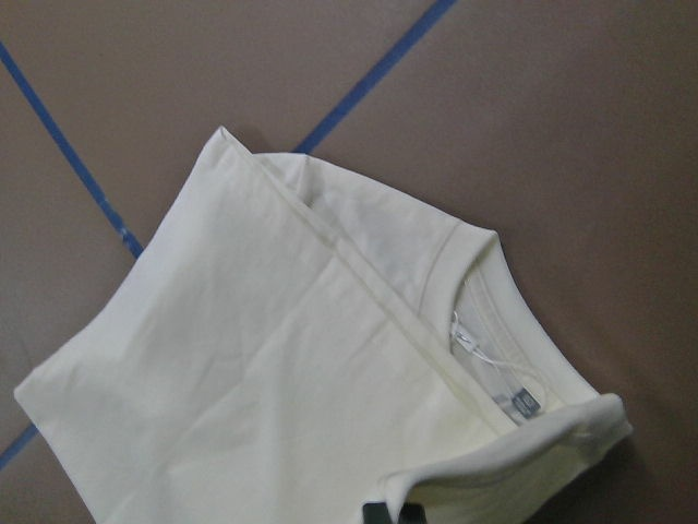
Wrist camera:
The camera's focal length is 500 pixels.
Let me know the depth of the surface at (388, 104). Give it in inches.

Looks like 12.7 inches.

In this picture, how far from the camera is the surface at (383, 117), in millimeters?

325 millimeters.

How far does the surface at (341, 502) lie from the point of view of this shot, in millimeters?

Roughly 319 millimeters.

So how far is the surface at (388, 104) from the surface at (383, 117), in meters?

Estimated: 0.009 meters.

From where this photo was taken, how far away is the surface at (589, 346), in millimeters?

Depth: 278 millimeters.

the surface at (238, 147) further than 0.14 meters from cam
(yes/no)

yes

